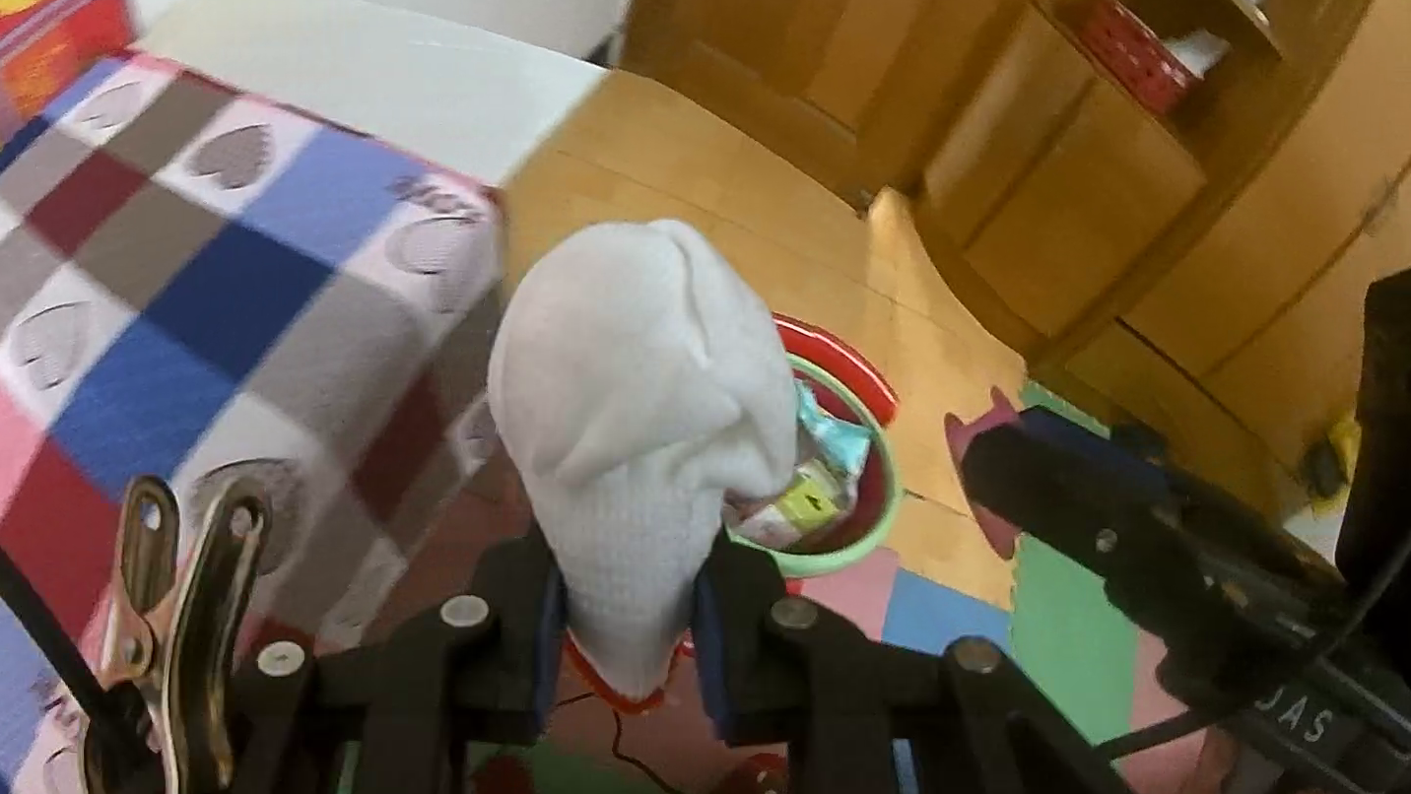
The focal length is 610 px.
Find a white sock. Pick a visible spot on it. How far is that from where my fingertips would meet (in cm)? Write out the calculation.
Where the fingertips would meet: pixel (620, 498), depth ≈ 13.1 cm
White sock: pixel (636, 418), depth ≈ 7.8 cm
Ahead = object depth - fingertip depth = 7.8 - 13.1 = -5.3 cm
Right of the fingertips ≈ 0.2 cm
Down from the fingertips ≈ -2.5 cm
Straight-line distance = sqrt(ahead^2 + right^2 + down^2) = sqrt((-5.3)^2 + 0.2^2 + (-2.5)^2) = 5.9 cm
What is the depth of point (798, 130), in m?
1.492
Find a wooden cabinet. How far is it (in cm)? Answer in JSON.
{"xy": [1098, 92], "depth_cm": 85.9}
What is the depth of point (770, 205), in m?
1.445
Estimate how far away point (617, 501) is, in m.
0.082
